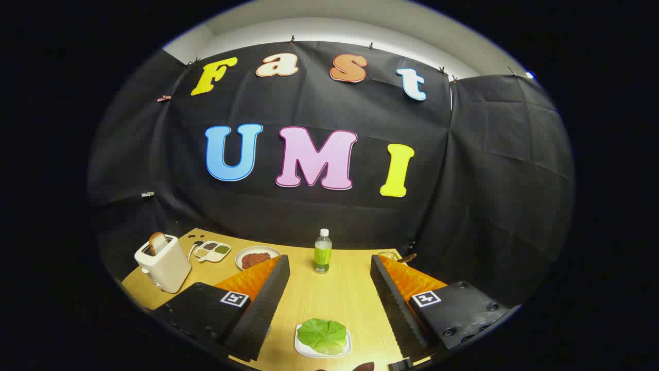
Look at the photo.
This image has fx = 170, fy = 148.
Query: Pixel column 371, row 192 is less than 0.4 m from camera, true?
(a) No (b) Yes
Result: (a)
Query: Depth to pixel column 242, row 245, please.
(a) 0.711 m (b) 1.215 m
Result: (a)
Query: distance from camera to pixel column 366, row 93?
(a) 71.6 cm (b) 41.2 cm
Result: (a)
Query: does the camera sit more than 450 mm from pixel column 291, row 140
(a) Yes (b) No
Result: (a)
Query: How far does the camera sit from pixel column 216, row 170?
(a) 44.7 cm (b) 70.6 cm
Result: (b)
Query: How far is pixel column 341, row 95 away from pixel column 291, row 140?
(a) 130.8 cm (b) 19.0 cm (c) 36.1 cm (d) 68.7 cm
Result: (c)
